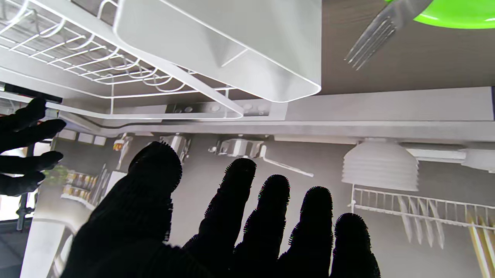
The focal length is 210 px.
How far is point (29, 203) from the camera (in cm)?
132.4
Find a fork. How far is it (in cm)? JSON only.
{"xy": [377, 35], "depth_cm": 14.4}
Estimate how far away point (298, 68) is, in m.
0.15
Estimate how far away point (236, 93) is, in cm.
50.2
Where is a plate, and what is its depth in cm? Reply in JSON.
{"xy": [460, 15], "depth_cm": 13.7}
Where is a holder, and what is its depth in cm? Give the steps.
Location: (231, 50)
Endpoints: (140, 51), (320, 51)
Size in pixels = 320 - 140 = 180 px
Actual size ≈ 13.8 cm
Depth = focal length * actual size / size in pixels = 210 * 13.8 / 180 = 16.1 cm
